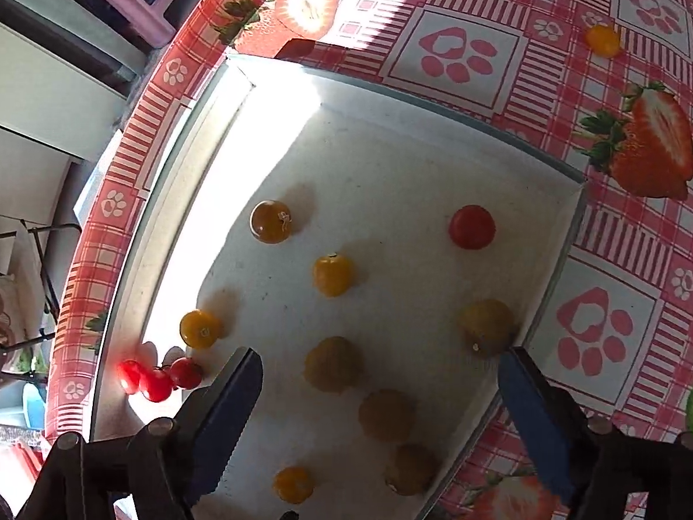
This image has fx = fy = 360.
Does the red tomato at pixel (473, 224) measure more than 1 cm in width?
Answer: Yep
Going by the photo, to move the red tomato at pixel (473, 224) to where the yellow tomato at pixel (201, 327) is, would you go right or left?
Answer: left
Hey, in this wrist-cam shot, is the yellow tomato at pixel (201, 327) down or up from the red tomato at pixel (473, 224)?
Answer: down
